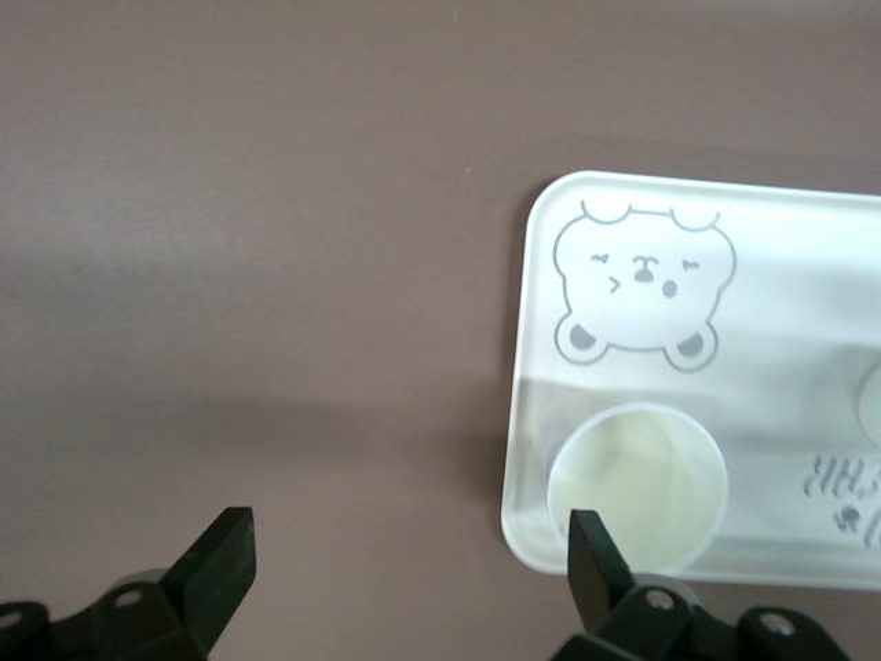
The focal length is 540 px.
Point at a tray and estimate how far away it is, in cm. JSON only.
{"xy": [748, 331], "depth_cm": 29.9}
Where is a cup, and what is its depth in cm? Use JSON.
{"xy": [640, 464], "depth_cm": 30.4}
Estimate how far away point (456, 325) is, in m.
0.297
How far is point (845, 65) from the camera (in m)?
0.289
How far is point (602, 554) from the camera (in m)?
0.124
